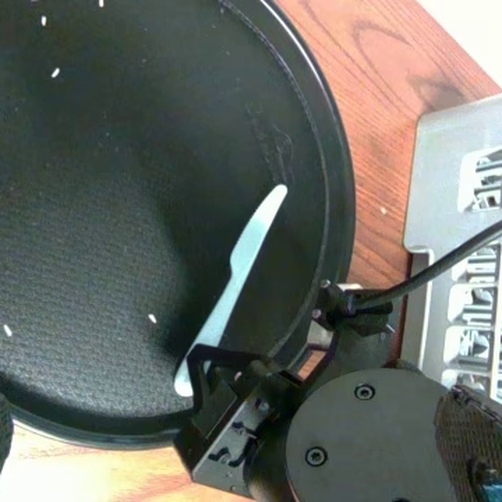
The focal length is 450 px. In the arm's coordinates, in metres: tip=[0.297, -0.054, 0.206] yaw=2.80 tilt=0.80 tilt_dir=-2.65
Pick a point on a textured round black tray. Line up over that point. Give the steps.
Textured round black tray: pixel (127, 113)
Where the gripper would land: (21, 337)
Error right in the picture ≈ 0.061 m
Error up in the picture ≈ 0.151 m
Picture right, in the arm's axes = (cos(yaw), sin(yaw)) = (cos(2.80), sin(2.80)) = (-0.942, 0.335)
Picture up, in the arm's axes = (-sin(yaw), cos(yaw)) = (-0.335, -0.942)
Move = error right · picture right + error up · picture up = 0.061 · (-0.942, 0.335) + 0.151 · (-0.335, -0.942) = (-0.108, -0.122) m
New position = tip + move = (0.297, -0.054) + (-0.108, -0.122) = (0.189, -0.176) m
Distance to move = √((-0.108)² + (-0.122)²) = 0.163 m
Lined up before moving (within 0.02 m)? 0.163 ≥ 0.02, so no
